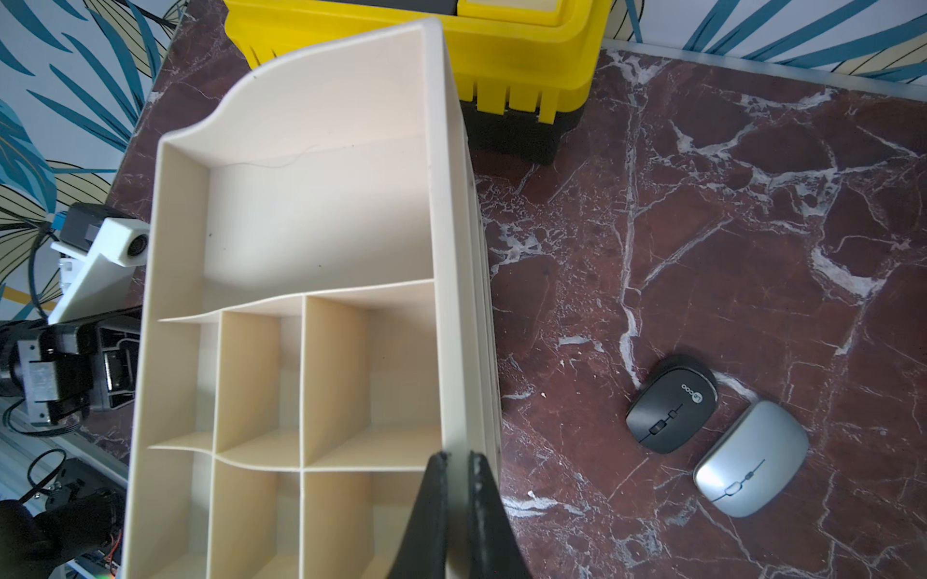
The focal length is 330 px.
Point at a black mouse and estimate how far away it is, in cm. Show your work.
Position in the image: (672, 403)
Edge pixels: (643, 446), (702, 363)
Span in the image = sqrt((702 - 643)^2 + (446 - 363)^2) = 102 px
Actual span: about 9.9 cm
Distance = focal length * actual span / span in the image = 330 * 9.9 / 102 = 32.0 cm
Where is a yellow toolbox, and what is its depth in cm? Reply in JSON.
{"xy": [501, 49], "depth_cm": 25.0}
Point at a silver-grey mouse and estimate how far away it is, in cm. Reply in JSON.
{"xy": [749, 458], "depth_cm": 31.2}
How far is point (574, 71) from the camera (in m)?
0.250
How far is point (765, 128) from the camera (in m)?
0.367
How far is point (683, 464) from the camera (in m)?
0.341
